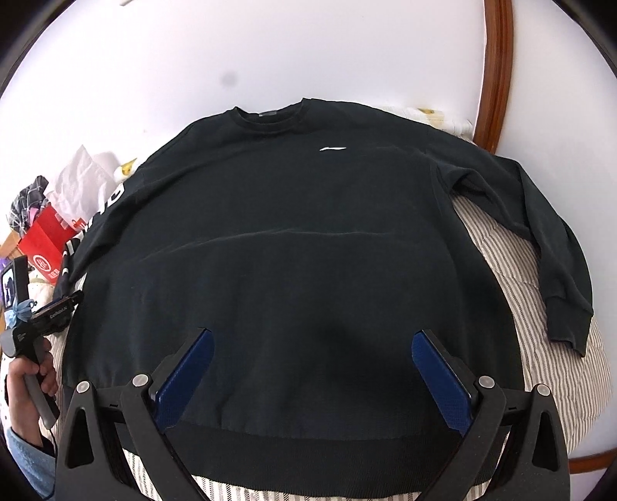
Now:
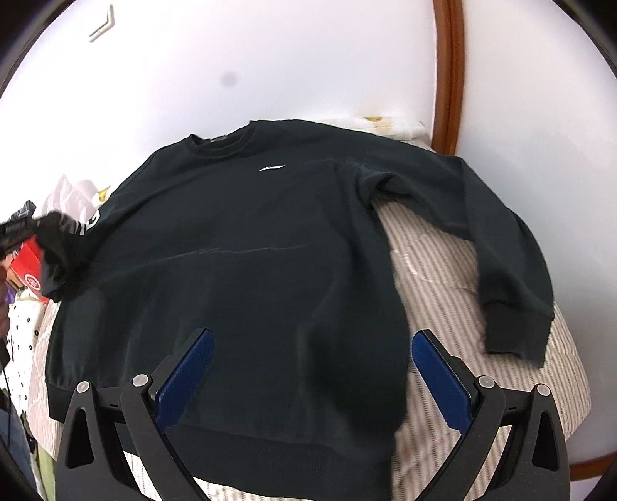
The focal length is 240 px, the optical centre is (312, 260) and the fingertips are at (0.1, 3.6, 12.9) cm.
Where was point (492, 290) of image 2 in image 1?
[552, 287]
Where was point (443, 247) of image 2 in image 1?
[509, 244]
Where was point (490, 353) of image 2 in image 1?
[551, 341]
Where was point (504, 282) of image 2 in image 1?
[560, 280]
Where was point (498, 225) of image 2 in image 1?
[553, 229]
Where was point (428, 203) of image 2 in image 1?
[500, 203]
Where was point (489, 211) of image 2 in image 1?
[545, 215]
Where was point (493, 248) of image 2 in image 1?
[551, 250]
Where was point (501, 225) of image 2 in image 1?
[555, 229]
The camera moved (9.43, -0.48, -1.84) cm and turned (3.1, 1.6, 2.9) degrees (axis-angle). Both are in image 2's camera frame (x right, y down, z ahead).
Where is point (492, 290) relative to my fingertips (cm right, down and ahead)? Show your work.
In image 1: (552, 287)
Lens distortion: too large to triangulate
Estimated depth ≈ 19.4 cm
Right of the camera ≈ 18.6 cm
Down from the camera ≈ 3.2 cm
Offset = (right, down, depth) - fingertips = (18.6, 3.2, 19.4) - (0.1, 3.6, 12.9) = (18.5, -0.4, 6.5) cm
Between the fingers? no
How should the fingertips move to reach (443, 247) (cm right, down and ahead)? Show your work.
In image 1: (509, 244)
Lens distortion: too large to triangulate
Estimated depth ≈ 26.9 cm
Right of the camera ≈ 16.5 cm
Down from the camera ≈ -1.6 cm
Offset = (right, down, depth) - fingertips = (16.5, -1.6, 26.9) - (0.1, 3.6, 12.9) = (16.4, -5.2, 14.0) cm
Between the fingers? no
